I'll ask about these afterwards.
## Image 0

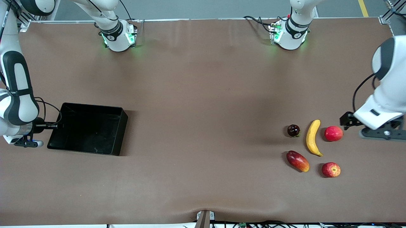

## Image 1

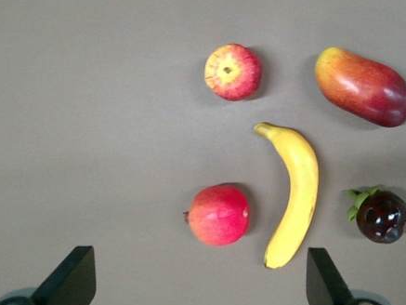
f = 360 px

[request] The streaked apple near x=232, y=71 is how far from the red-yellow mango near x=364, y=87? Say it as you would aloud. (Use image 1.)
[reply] fifteen centimetres
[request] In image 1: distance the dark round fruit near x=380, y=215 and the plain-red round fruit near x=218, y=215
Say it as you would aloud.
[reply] nineteen centimetres
